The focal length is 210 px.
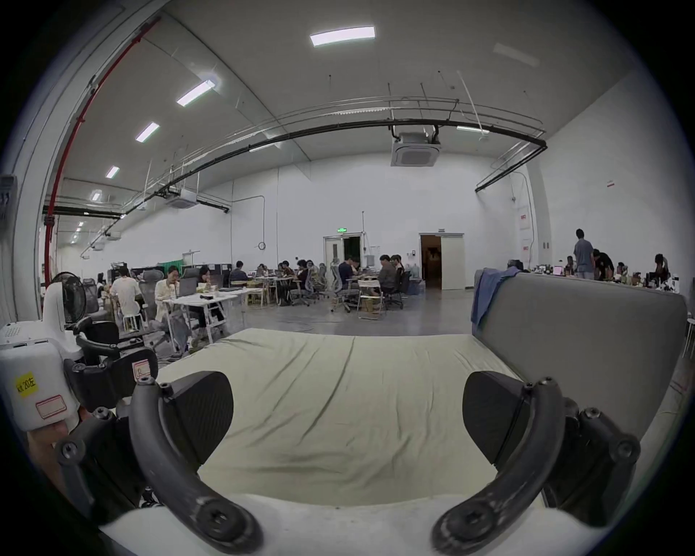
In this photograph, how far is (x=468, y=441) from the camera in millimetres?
450

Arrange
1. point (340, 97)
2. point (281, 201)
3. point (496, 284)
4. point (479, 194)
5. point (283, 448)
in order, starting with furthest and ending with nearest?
1. point (281, 201)
2. point (479, 194)
3. point (340, 97)
4. point (496, 284)
5. point (283, 448)

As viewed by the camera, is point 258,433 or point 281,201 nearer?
point 258,433

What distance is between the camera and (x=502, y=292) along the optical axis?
95.0cm

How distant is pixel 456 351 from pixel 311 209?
295.03 inches

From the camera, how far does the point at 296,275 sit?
5.347 m

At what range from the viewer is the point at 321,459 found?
461mm

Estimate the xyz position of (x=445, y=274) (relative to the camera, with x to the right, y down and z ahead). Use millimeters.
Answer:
(3575, -122, 7005)

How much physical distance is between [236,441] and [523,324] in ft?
4.244

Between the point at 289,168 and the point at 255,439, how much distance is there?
29.663 ft

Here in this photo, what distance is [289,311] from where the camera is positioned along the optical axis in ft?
15.417

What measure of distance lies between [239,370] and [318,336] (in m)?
0.725

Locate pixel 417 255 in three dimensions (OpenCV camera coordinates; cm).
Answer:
(251.1, -81.0, 711.3)

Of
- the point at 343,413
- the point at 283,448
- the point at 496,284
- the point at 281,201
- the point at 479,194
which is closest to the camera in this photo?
the point at 283,448

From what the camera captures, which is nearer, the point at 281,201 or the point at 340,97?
the point at 340,97

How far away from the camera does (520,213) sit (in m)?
5.817

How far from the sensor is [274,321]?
3.875 meters

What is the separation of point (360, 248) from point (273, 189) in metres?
4.478

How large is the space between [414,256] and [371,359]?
650.8cm

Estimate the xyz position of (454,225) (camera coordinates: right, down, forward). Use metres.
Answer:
(3.913, -1.941, 6.754)

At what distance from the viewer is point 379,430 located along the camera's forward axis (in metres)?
0.588

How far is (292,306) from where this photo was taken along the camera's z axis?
5.319 meters
